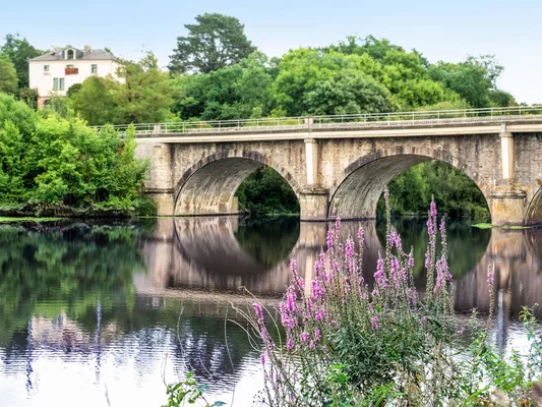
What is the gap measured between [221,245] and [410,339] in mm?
27502

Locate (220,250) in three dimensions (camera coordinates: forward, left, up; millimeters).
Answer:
(34239, 1921, -1787)

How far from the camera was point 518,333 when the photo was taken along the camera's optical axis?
1666 cm

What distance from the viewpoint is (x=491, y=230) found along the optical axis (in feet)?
138

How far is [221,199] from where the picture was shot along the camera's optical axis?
190 feet

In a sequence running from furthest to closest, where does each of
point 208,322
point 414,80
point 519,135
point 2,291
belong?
point 414,80 → point 519,135 → point 2,291 → point 208,322

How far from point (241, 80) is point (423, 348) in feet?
212

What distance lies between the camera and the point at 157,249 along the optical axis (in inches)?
1317

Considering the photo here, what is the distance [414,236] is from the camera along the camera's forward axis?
42.5 meters

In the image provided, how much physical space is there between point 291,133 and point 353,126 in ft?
12.4

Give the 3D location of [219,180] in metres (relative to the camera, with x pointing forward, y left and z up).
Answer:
(55.69, 3.19, 1.41)

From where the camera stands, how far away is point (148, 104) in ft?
197

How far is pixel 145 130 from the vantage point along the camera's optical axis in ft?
180

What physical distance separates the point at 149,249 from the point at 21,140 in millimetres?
21076

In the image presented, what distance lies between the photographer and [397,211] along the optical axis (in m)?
59.2

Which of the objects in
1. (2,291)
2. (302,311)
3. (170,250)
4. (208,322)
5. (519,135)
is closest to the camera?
(302,311)

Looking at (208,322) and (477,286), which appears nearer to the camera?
(208,322)

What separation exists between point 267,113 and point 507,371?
197 ft

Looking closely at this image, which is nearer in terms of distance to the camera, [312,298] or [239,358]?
[312,298]

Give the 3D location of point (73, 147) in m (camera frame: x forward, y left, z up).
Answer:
(50.54, 10.99, 3.14)

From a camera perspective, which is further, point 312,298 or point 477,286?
point 477,286

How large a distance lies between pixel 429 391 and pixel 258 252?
25077 mm

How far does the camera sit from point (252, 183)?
60952 millimetres
